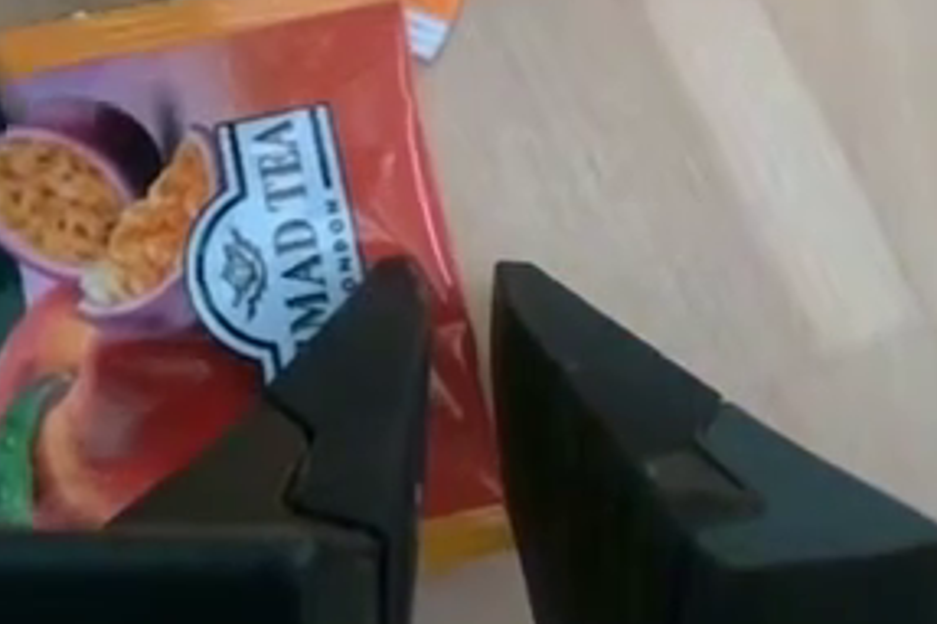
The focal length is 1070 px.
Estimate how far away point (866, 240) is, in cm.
10.2
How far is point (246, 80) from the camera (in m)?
0.10
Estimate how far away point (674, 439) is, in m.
0.07
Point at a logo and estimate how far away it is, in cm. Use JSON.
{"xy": [275, 246], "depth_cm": 9.7}
